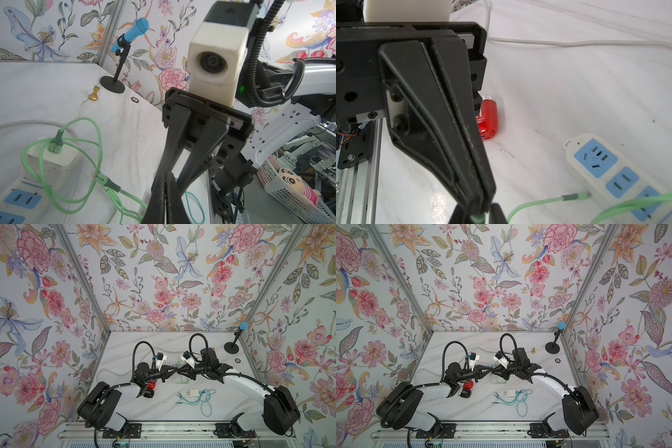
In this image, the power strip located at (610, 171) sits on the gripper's right.
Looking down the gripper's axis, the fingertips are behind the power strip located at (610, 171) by 105 millimeters.
